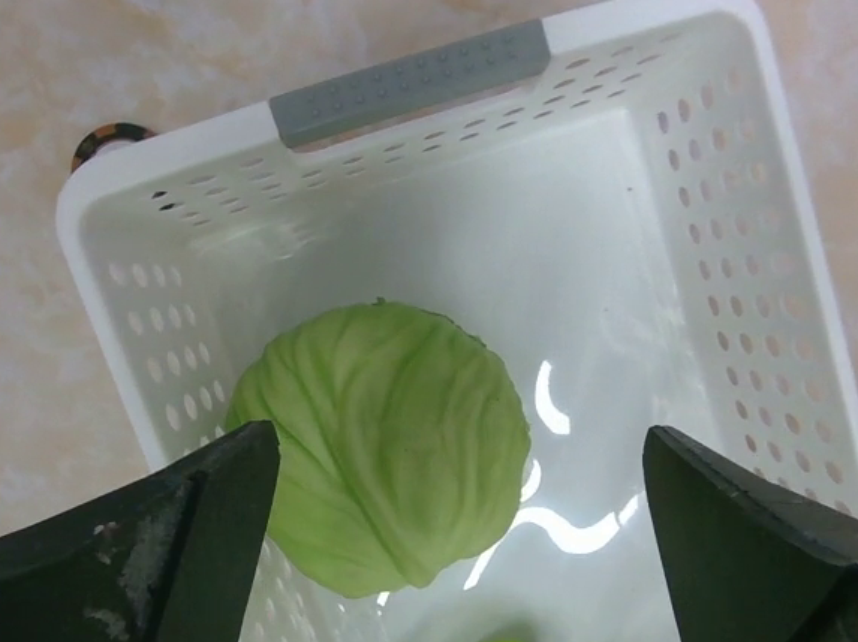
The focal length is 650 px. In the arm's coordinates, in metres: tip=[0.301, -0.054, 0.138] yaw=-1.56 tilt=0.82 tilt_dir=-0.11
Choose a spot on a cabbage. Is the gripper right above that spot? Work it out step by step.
Cabbage: at (381, 389)
Spot straight below the gripper: (436, 417)
Offset right in the picture ≈ -0.017 m
Offset up in the picture ≈ 0.007 m
Picture right, in the arm's axes = (cos(yaw), sin(yaw)) = (cos(-1.56), sin(-1.56)) = (0.011, -1.000)
Picture up, in the arm's axes = (-sin(yaw), cos(yaw)) = (1.000, 0.011)
Move = offset right · picture right + offset up · picture up = -0.017 · (0.011, -1.000) + 0.007 · (1.000, 0.011) = (0.007, 0.017) m
Goal = tip + move = (0.301, -0.054) + (0.007, 0.017) = (0.308, -0.037) m
Length of the move = √(0.007² + 0.017²) = 0.018 m
Lined up (within 0.02 m)? 0.018 < 0.02, so yes
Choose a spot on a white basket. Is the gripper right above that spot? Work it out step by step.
White basket: at (578, 210)
Spot straight below the gripper: (436, 417)
Offset right in the picture ≈ 0.067 m
Offset up in the picture ≈ 0.074 m
Picture right, in the arm's axes = (cos(yaw), sin(yaw)) = (cos(-1.56), sin(-1.56)) = (0.011, -1.000)
Picture up, in the arm's axes = (-sin(yaw), cos(yaw)) = (1.000, 0.011)
Move = offset right · picture right + offset up · picture up = 0.067 · (0.011, -1.000) + 0.074 · (1.000, 0.011) = (0.075, -0.066) m
Goal = tip + move = (0.301, -0.054) + (0.075, -0.066) = (0.376, -0.120) m
Length of the move = √(0.075² + (-0.066)²) = 0.100 m
Lined up (within 0.02 m)? 0.100 ≥ 0.02, so no
